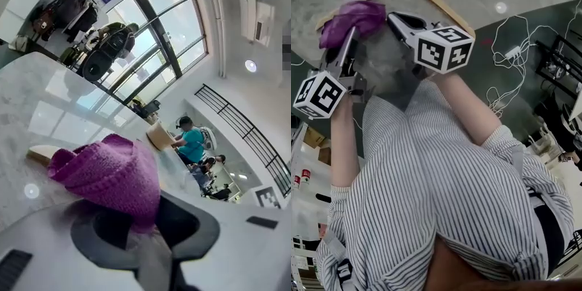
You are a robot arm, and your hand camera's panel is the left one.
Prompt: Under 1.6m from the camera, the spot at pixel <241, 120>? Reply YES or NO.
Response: NO.

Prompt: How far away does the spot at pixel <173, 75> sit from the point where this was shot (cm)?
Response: 394.9cm.

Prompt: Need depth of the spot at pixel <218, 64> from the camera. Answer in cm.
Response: 393.9cm.

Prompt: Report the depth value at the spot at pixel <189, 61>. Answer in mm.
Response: 3687mm.

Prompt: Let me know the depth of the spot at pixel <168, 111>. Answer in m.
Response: 5.055m.

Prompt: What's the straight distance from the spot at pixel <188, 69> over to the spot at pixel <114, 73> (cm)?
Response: 317.0cm.

